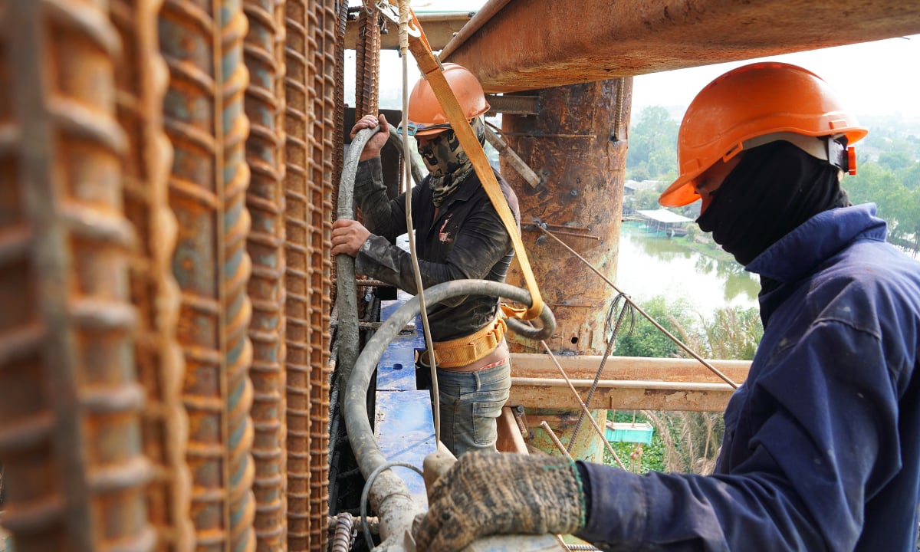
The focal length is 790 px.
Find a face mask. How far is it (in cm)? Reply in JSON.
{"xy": [768, 198], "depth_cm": 116.5}
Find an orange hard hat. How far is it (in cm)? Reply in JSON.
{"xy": [755, 119], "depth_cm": 118.1}
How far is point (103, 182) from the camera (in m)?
0.536
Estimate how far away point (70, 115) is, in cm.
52.2
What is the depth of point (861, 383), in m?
0.947
